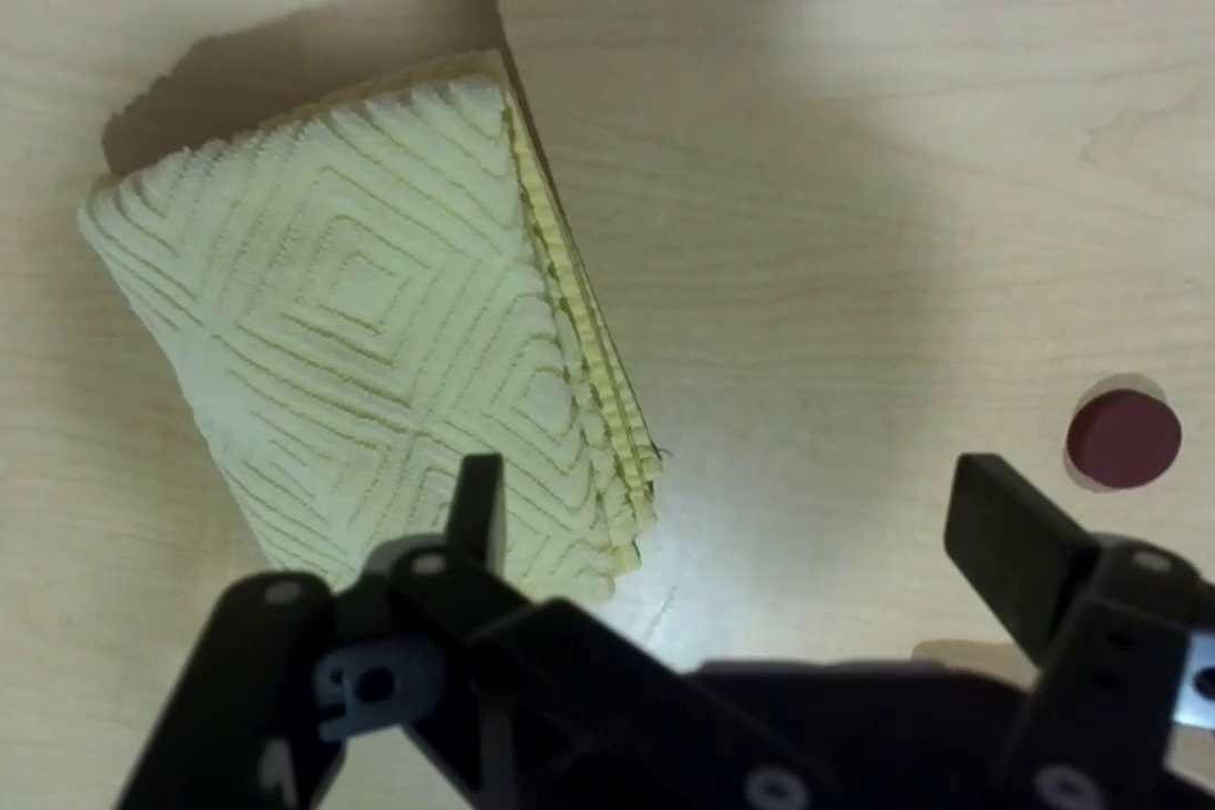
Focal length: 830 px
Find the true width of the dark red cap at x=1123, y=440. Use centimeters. 4.2 cm
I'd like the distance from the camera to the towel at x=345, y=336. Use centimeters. 28.7 cm
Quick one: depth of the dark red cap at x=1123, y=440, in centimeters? 33.7 cm
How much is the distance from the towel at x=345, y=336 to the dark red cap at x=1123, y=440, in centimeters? 31.0 cm
